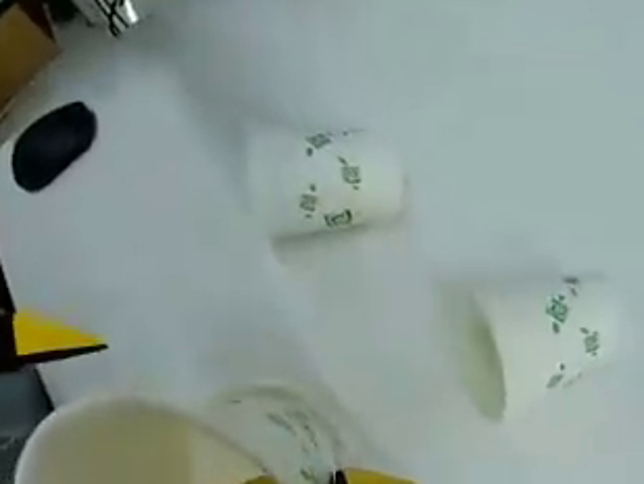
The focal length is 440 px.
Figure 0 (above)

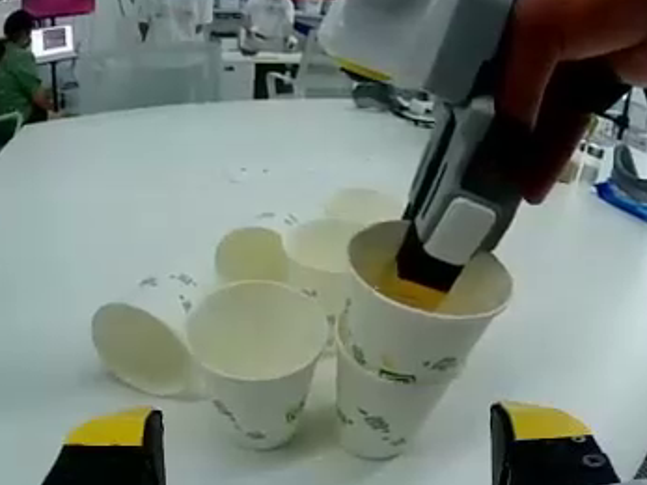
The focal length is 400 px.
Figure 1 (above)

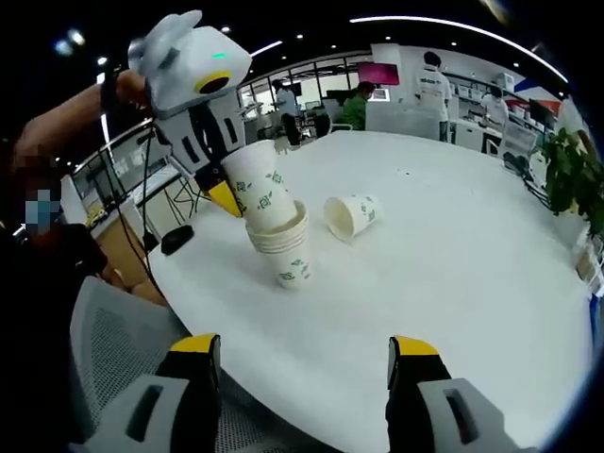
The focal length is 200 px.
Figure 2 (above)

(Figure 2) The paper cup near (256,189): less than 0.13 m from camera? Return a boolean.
False
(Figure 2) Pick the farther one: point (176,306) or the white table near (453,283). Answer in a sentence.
Between the white table near (453,283) and point (176,306), the one that lies farther from the camera is point (176,306).
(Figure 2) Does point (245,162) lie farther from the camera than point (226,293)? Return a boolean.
False
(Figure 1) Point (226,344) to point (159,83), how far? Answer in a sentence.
Between point (226,344) and point (159,83), the distance is 1.01 m.
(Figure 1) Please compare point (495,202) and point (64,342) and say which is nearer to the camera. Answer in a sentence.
Point (495,202) and point (64,342) differ in depth, and the closer of them is point (495,202).
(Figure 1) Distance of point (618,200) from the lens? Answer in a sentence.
The estimated depth of point (618,200) from the camera is 0.65 m.
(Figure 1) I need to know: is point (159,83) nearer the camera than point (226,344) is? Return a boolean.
False
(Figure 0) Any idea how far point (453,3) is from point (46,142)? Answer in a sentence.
The straight-line distance between point (453,3) and point (46,142) is 0.38 m.
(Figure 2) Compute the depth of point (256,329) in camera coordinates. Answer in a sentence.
Relative to the camera, point (256,329) sits at a depth of 0.23 m.
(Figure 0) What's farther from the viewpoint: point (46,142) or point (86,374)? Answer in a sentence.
Depth comparison of point (46,142) and point (86,374): the farther is point (46,142).
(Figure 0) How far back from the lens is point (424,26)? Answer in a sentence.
From the lens, point (424,26) is about 0.33 m away.
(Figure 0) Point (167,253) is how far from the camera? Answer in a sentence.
From where the picture was taken, point (167,253) is about 0.30 m away.
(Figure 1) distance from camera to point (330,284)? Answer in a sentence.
The distance between the lens and point (330,284) is 0.25 m.
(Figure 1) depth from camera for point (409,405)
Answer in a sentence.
Looking through the camera, point (409,405) is about 0.18 m away.
